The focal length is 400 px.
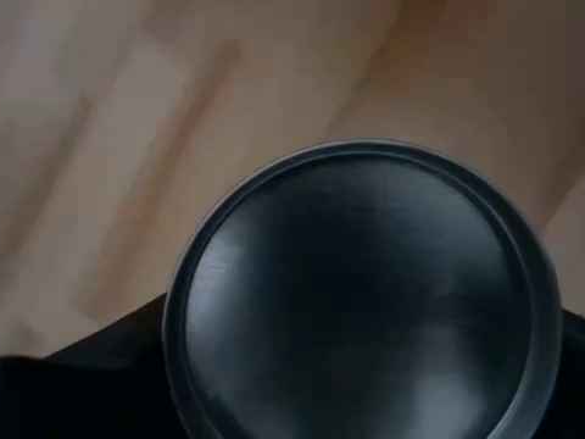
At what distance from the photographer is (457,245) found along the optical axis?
0.07 m

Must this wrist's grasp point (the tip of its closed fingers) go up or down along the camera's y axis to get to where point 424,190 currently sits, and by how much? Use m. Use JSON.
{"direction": "up", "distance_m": 0.026}

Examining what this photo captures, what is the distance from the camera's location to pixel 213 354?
0.240 ft

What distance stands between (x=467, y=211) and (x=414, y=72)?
0.18 metres

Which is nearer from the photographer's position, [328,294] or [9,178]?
[328,294]

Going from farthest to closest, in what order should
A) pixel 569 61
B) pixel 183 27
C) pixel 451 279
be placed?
pixel 183 27 → pixel 569 61 → pixel 451 279

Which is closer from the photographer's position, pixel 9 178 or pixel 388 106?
pixel 388 106

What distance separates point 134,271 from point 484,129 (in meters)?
0.23

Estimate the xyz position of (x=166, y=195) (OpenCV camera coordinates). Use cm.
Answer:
(-7.9, -1.5, 25.2)

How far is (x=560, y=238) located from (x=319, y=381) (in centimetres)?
21.1

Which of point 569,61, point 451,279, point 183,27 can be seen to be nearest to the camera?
point 451,279

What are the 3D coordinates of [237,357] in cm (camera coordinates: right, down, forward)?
(-1.0, 2.5, 7.3)

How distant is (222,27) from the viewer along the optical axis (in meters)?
0.24

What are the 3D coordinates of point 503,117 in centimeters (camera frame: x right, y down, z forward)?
(12.3, -5.9, 22.2)

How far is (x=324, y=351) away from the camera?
0.07 meters

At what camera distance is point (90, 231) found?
0.26 metres

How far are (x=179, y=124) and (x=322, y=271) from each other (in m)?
0.20

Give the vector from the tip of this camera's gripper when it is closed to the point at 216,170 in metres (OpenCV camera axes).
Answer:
(-0.063, -0.051, 0.138)

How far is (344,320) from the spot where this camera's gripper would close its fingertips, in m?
0.04

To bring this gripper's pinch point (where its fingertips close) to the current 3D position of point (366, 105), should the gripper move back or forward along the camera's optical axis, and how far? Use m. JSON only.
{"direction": "forward", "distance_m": 0.124}

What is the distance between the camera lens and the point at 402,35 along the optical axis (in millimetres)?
229

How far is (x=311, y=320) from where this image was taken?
7.3cm

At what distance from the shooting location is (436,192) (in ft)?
0.23

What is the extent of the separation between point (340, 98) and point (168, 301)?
18.9 cm

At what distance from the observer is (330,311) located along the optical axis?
73 millimetres

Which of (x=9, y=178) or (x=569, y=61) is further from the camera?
(x=9, y=178)
